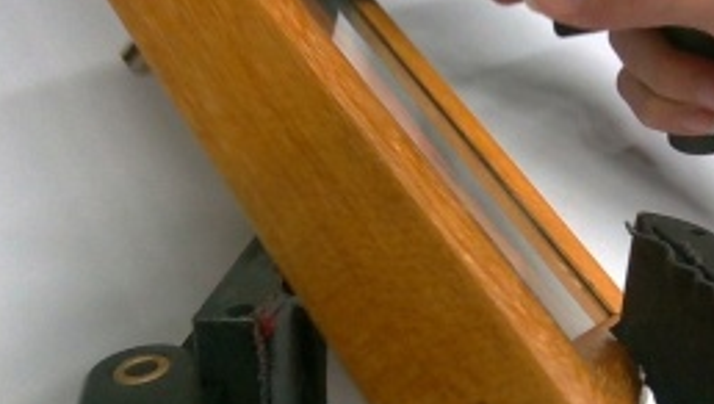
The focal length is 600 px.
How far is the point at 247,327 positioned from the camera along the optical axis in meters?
0.07

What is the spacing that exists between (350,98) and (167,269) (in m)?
0.09

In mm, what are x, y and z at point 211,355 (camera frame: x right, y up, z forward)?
(-17, -18, 72)

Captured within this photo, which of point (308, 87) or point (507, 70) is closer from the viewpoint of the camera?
point (308, 87)

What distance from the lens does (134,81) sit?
0.606 ft

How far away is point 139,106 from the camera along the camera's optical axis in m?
0.18

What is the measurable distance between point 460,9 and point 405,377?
227mm

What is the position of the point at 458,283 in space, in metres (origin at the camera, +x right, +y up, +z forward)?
(0.012, -0.010, 0.072)

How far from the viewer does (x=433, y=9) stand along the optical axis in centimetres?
26.1

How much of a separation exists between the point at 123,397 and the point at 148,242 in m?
0.10

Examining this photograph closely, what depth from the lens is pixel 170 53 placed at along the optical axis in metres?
0.09

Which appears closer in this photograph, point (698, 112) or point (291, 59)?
point (291, 59)

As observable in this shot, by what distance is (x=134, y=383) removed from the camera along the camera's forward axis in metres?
0.07

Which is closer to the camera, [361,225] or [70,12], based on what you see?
[361,225]

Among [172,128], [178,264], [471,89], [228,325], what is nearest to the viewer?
[228,325]

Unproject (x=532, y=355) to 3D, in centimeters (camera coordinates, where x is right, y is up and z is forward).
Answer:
(2.1, -1.8, 6.9)

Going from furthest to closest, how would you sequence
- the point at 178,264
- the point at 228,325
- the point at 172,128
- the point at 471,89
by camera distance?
the point at 471,89
the point at 172,128
the point at 178,264
the point at 228,325

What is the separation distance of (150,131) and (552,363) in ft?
0.46

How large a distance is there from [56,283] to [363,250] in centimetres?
9.4

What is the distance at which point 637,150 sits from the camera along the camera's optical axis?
0.25 m

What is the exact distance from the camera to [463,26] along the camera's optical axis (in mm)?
262

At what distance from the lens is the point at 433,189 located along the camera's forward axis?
0.08m
